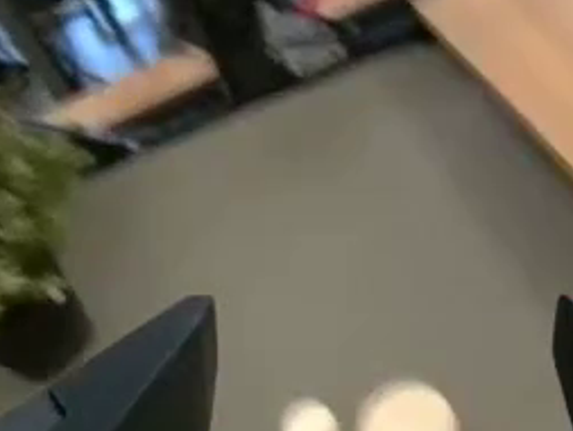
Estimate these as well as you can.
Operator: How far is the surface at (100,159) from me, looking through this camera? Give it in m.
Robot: Depth: 0.613 m.
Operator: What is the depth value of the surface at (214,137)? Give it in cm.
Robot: Maybe 58.2 cm.
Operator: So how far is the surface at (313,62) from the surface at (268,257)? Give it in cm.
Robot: Looks like 18.8 cm.
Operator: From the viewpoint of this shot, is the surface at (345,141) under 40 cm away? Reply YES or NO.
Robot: NO
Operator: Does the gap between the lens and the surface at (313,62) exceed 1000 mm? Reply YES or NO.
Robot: NO
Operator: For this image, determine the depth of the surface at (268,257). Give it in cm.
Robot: Depth: 49.0 cm.
